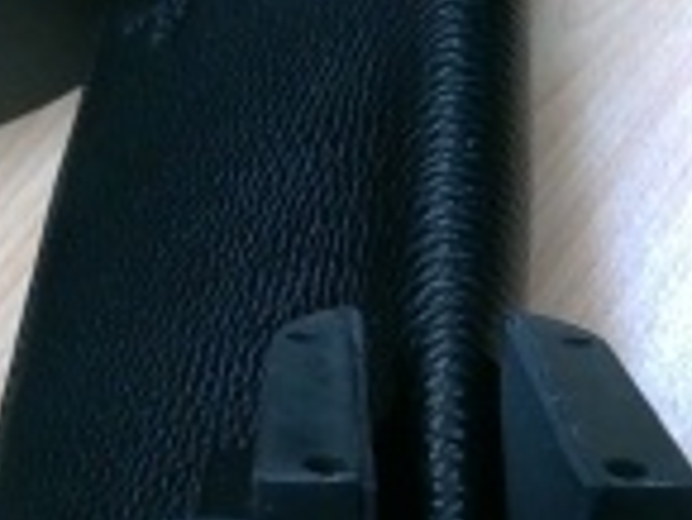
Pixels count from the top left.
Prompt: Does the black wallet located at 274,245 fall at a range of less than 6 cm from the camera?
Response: no

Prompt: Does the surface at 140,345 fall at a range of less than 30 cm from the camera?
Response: yes

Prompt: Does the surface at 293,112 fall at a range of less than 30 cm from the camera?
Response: yes

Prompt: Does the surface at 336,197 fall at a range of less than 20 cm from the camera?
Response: yes

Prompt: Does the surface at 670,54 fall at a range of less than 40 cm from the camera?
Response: yes

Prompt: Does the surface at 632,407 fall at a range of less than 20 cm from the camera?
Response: yes

